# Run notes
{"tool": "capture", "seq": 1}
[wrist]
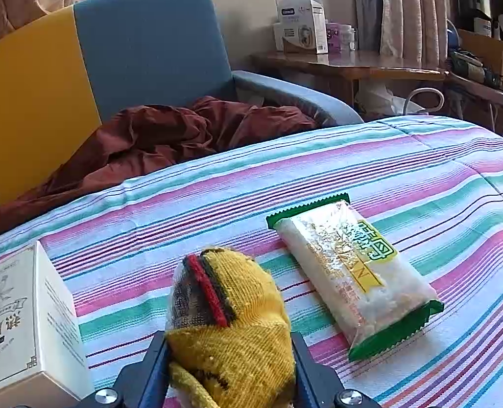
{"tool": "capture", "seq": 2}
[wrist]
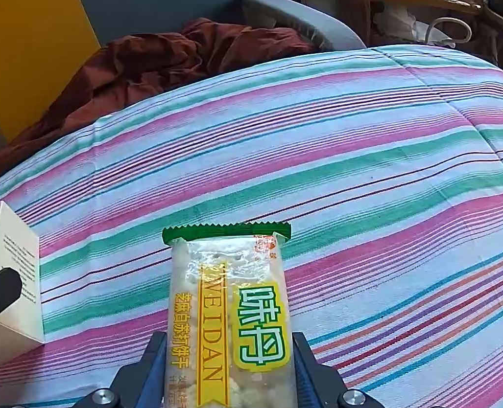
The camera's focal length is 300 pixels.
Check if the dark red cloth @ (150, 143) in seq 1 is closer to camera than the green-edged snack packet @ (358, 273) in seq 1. Nope.
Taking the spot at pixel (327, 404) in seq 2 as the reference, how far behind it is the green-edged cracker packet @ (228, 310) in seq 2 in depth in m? It's 0.042 metres deeper.
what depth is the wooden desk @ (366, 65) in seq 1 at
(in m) It's about 0.719 metres away.
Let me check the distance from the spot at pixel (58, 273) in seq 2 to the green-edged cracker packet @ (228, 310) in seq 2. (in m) I get 0.138 metres.
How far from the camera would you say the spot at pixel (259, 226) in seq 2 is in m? 0.139 metres.
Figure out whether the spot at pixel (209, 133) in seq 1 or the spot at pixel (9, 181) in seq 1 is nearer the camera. Closer: the spot at pixel (209, 133) in seq 1
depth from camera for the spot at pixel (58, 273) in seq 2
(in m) The spot at pixel (58, 273) in seq 2 sits about 0.171 metres away.
